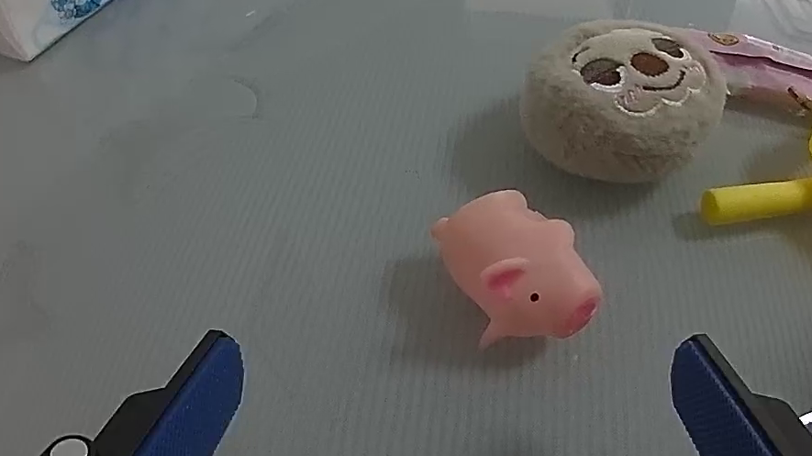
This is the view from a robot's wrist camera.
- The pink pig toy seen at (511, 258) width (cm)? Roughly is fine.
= 3
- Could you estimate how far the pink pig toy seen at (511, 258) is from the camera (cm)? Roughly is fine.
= 14
